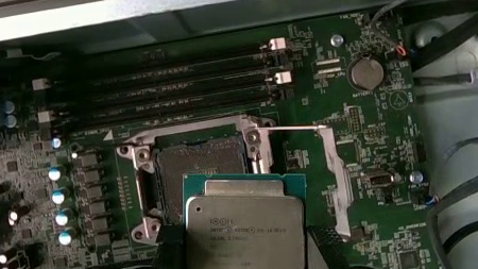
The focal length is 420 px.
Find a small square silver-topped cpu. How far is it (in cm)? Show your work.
Location: (245, 242)
Opposite edges: (187, 248), (304, 248)
Apparent size = 304 - 187 = 117 px
Actual size ≈ 4.0 cm
Distance = focal length × actual size / apparent size = 420 × 4.0 / 117 = 14.4 cm
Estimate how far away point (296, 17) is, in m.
0.263
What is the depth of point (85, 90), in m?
0.271
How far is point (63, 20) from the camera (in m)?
0.124
